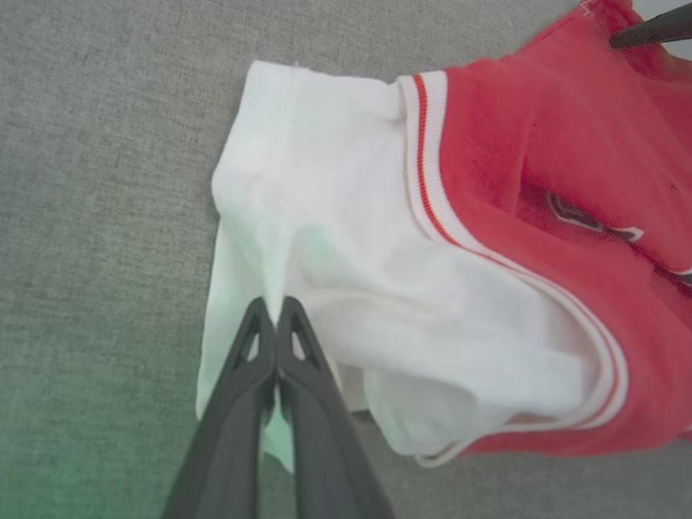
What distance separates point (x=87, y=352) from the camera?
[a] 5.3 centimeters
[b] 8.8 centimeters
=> [b] 8.8 centimeters
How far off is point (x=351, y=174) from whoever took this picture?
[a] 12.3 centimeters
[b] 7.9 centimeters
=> [a] 12.3 centimeters
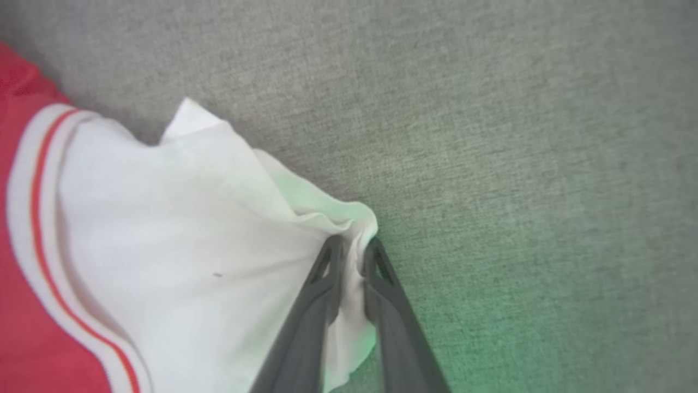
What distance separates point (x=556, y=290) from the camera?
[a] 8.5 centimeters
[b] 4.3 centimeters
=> [a] 8.5 centimeters
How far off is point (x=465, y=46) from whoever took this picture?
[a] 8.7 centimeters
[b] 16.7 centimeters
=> [a] 8.7 centimeters
